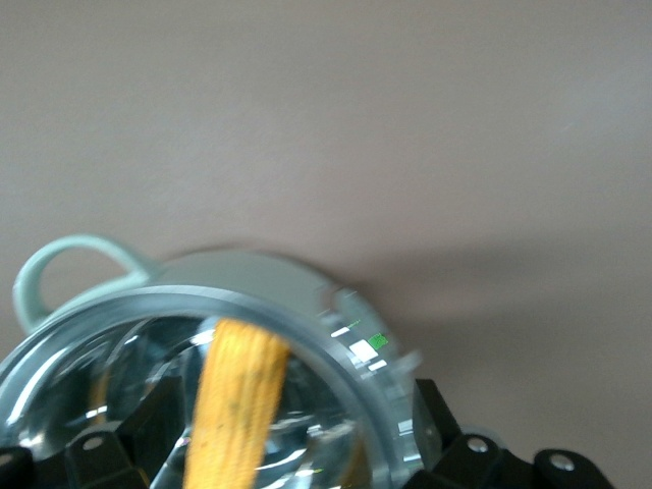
Prompt: In the approach direction, what's the distance between the fingertips and the corn at pixel (x=242, y=374)? (in m)
Response: 0.071 meters forward.

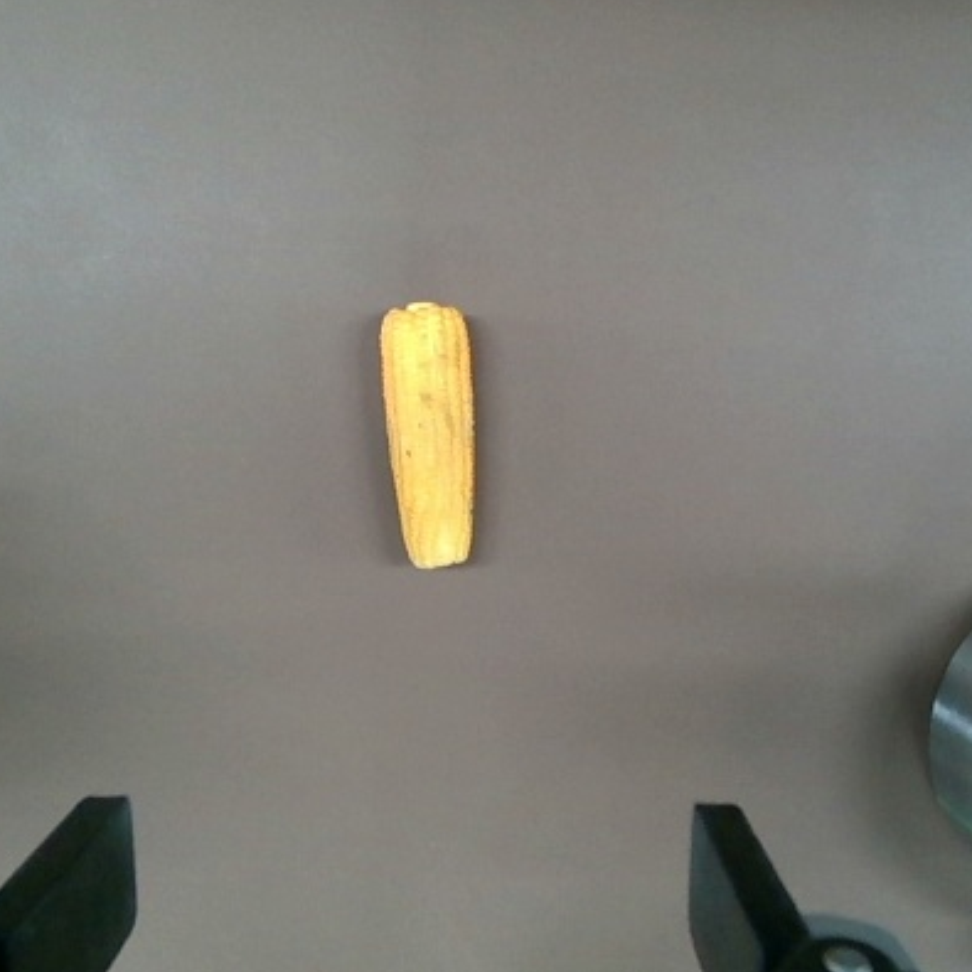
Prompt: In the approach direction, what's the distance between the fingertips and the corn at pixel (x=424, y=348)? (in m)
Response: 0.383 meters forward.

